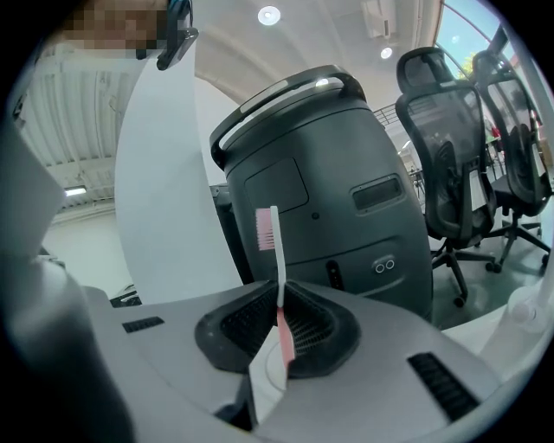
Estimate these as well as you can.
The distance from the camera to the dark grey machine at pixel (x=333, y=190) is 0.270 m.
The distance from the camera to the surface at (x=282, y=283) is 0.107 m.
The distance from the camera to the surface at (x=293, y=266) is 0.323 m.
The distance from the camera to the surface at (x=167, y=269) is 0.214 m.
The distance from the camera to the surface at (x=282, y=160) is 0.304 m.
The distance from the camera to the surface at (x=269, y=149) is 0.315 m.
